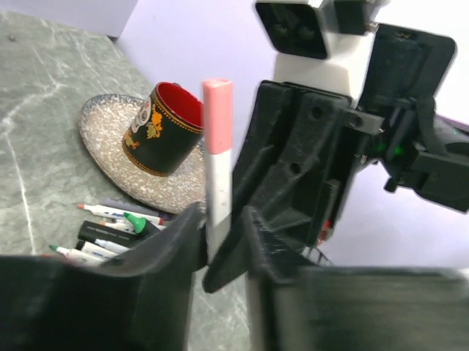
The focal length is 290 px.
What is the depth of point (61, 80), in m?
0.479
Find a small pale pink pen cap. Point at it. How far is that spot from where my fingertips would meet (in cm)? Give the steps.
Where the fingertips would meet: at (222, 211), depth ≈ 14.9 cm
Small pale pink pen cap: at (217, 89), depth ≈ 11.2 cm
Forward = object depth − fingertip depth = 11.2 − 14.9 = -3.7 cm
Right of the fingertips ≈ 0.0 cm
Down from the fingertips ≈ -5.2 cm
Straight-line distance = √(forward² + right² + down²) = √((-3.7)² + 0.0² + (-5.2)²) = 6.4 cm
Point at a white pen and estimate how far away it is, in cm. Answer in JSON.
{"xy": [108, 245], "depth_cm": 31.5}
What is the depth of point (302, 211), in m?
0.182
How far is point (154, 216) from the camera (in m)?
0.404
